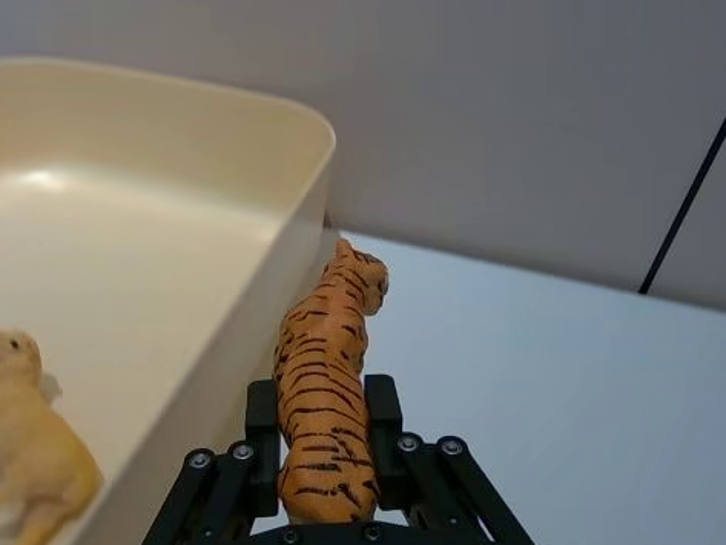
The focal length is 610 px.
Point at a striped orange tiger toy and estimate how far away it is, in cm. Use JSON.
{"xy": [324, 363], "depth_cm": 15.9}
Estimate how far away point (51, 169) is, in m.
0.408
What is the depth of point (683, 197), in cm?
31.1
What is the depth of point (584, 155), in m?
0.314
